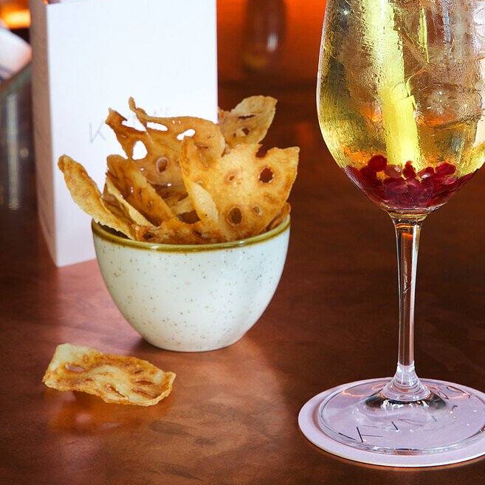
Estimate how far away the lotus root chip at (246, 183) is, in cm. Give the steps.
Edges: (179, 164), (298, 164)
Actual span ≈ 5.8 cm
Apparent span = 298 − 179 = 119 px
Focal length ≈ 2000 px
Distance = focal length × actual span / apparent span = 2000 × 5.8 / 119 = 97.5 cm
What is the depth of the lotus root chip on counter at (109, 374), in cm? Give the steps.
Edges: (49, 363), (171, 391)
Actual span ≈ 5.9 cm
Apparent span = √((171 − 49)² + (391 − 363)²) = 125 px
Distance = focal length × actual span / apparent span = 2000 × 5.9 / 125 = 94.4 cm
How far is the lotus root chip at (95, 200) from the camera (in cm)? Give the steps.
Edges: (61, 155), (131, 239)
Actual span ≈ 5.2 cm
Apparent span = √((131 − 61)² + (239 − 155)²) = 109 px
Distance = focal length × actual span / apparent span = 2000 × 5.2 / 109 = 95.4 cm
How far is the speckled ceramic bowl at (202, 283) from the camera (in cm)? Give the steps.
Edges: (93, 244), (288, 244)
Actual span ≈ 9.5 cm
Apparent span = 288 − 93 = 195 px
Distance = focal length × actual span / apparent span = 2000 × 9.5 / 195 = 97.4 cm
